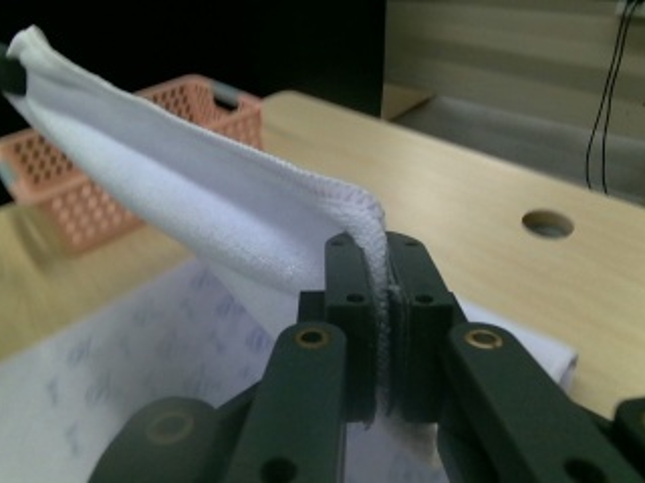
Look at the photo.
Input: Depth reading at the spot at pixel (341, 168)?
(A) 4.5 ft
(B) 1.9 ft
(C) 2.9 ft
Output: (B) 1.9 ft
Input: How far away does the spot at pixel (484, 121) sit from the point where this was shot?
(A) 27.6 ft
(B) 13.3 ft
(C) 6.4 ft
Output: (C) 6.4 ft
Input: So how far is the spot at pixel (519, 73) from the spot at pixel (478, 41)?
(A) 1.1 ft
(B) 0.1 ft
(C) 0.6 ft
(D) 0.3 ft
Output: (C) 0.6 ft
Input: distance camera the spot at pixel (519, 73)
(A) 1.9 ft
(B) 1.2 ft
(C) 3.0 ft
(D) 4.7 ft
Output: (D) 4.7 ft
Input: how far the spot at pixel (341, 168) from the spot at pixel (525, 25)
(A) 1.8 ft
(B) 3.7 ft
Output: (B) 3.7 ft
Input: Next: the spot at pixel (521, 164) or the spot at pixel (525, 25), which is closer to the camera?
(A) the spot at pixel (521, 164)
(B) the spot at pixel (525, 25)
Output: (B) the spot at pixel (525, 25)
Input: Out of the spot at pixel (525, 375) and the spot at pixel (478, 41), which one is the farther away?
(A) the spot at pixel (478, 41)
(B) the spot at pixel (525, 375)
Output: (A) the spot at pixel (478, 41)
Input: What is the distance between the spot at pixel (484, 121) and the spot at pixel (525, 375), measured point to point?
(A) 3.3 ft
(B) 6.8 ft
Output: (B) 6.8 ft
